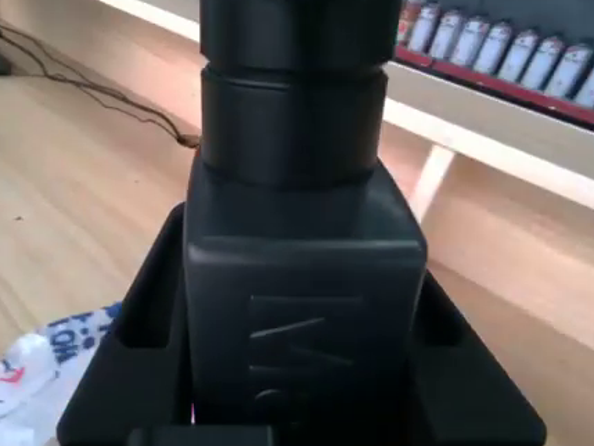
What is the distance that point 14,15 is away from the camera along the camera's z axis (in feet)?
2.837

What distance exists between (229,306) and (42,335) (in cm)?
27.1

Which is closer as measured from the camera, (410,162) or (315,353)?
(315,353)

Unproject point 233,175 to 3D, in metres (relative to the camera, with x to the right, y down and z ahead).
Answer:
(-0.011, -0.008, 0.077)

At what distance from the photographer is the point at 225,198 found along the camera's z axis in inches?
2.91

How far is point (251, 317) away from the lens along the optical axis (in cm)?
7.0

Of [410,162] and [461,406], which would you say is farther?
[410,162]

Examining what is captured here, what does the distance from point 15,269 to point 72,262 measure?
0.047 meters

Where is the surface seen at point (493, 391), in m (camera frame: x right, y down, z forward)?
(0.031, 0.027, 0.075)

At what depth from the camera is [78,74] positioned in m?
0.765

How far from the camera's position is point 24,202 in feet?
1.446

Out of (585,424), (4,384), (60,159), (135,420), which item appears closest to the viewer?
(135,420)

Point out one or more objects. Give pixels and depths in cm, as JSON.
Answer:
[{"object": "bag", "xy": [28, 381], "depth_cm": 24.3}]

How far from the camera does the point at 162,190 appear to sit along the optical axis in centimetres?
53.6

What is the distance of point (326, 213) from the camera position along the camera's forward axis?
0.073 meters

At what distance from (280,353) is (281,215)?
2.2cm

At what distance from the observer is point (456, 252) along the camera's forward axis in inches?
19.95

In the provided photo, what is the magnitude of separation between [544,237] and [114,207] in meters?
0.435
